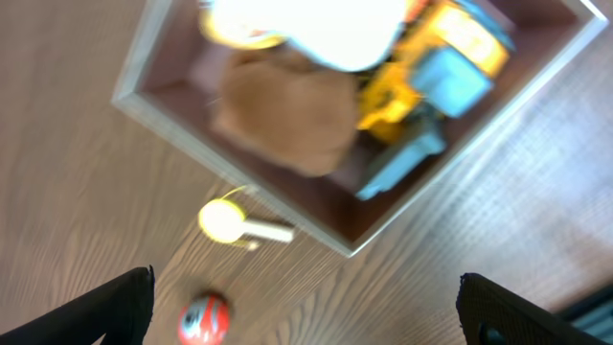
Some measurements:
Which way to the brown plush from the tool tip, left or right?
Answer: left
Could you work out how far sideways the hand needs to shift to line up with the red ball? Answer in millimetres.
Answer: left 119
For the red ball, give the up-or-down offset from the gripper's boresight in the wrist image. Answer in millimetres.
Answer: down 233
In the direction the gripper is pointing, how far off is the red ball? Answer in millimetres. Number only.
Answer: 176
